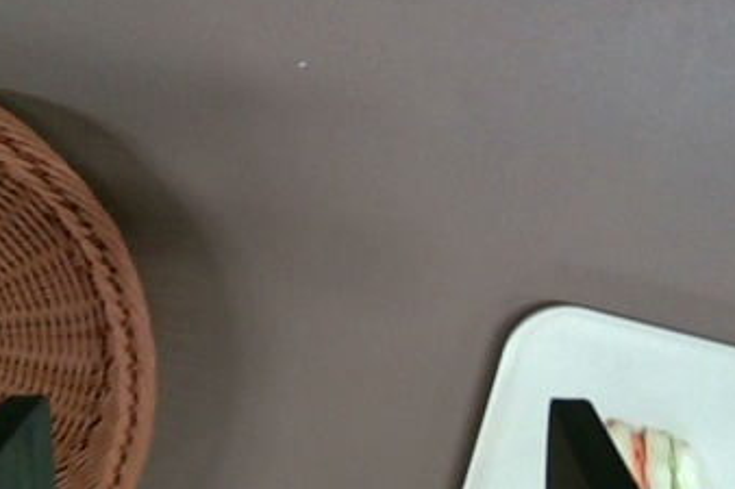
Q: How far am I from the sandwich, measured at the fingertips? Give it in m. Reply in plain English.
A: Distance from the claw tips to the sandwich is estimated at 0.352 m.
